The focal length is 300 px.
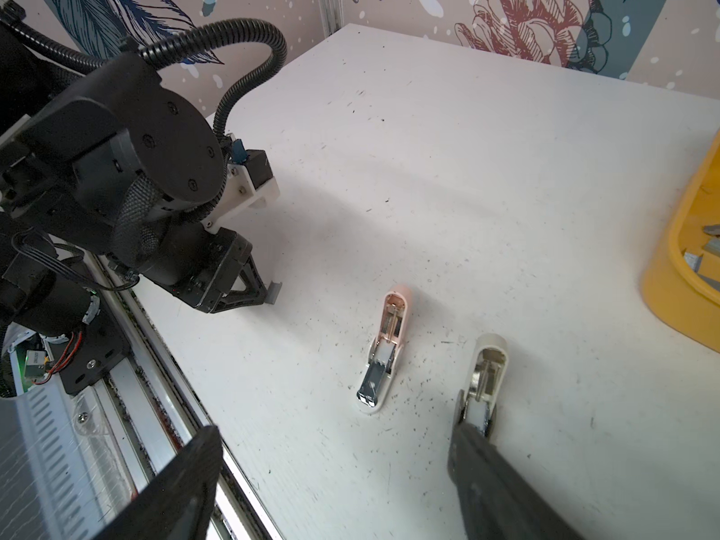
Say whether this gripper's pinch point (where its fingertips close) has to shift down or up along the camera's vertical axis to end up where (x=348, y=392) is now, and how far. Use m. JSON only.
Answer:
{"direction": "down", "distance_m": 0.060}

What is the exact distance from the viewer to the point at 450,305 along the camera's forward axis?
12.79 inches

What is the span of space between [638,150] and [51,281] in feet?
2.34

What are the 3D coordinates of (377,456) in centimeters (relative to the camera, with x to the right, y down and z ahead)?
(1.4, 14.7, 26.0)

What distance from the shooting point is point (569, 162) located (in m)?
0.41

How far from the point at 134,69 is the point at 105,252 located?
113 millimetres

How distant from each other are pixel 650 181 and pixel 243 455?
1.721ft

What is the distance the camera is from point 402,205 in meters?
0.41

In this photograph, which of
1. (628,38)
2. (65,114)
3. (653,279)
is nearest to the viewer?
(65,114)

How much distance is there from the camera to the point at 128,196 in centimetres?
14.1

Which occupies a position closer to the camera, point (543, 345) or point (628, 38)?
point (543, 345)

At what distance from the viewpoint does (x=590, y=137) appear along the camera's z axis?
433 mm

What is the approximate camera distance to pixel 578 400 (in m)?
0.27

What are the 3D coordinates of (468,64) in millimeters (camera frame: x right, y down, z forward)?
(196, -355, 570)

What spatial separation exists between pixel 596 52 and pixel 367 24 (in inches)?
18.89

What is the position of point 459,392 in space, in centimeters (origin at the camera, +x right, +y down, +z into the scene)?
(8.7, 10.2, 28.0)

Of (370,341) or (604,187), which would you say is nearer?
(370,341)

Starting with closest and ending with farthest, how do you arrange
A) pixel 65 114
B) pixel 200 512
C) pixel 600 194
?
1. pixel 200 512
2. pixel 65 114
3. pixel 600 194

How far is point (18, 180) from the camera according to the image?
14.8 centimetres

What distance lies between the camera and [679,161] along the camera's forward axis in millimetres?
393

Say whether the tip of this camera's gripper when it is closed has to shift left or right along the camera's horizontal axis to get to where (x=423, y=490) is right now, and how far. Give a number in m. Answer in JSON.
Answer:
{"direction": "right", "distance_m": 0.057}

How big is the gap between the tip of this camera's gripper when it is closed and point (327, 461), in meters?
0.20

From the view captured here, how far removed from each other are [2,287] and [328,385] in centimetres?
31.4

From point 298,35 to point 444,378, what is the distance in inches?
31.95

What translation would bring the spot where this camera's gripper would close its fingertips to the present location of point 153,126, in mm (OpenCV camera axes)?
(-92, -114, 44)

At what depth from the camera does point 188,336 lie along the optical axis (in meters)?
0.34

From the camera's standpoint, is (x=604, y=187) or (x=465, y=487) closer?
(x=465, y=487)
